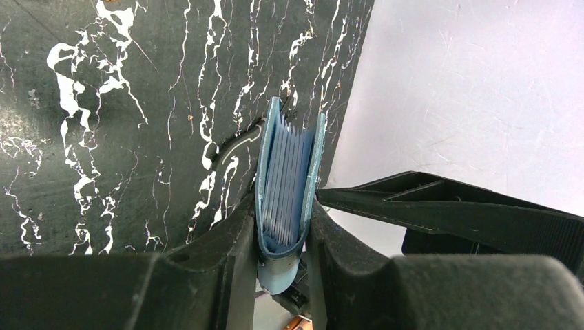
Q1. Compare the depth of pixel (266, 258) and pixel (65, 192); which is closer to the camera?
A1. pixel (266, 258)

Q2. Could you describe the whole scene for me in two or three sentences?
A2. Dark gripper fingers at the bottom of the view are holding a light-blue item with thin folds or ridges inside it. Behind it is a dark surface with jagged white veins, like marble, and a plain pale area fills the upper right. A black object with a pointed end reaches in from the right.

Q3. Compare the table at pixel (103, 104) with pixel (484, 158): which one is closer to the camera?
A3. Going with the table at pixel (103, 104).

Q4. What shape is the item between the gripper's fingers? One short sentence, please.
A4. It is long and narrow, with a rounded lower end and thin ridges or folds running along its middle.

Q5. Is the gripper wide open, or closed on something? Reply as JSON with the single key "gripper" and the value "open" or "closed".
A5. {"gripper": "closed"}

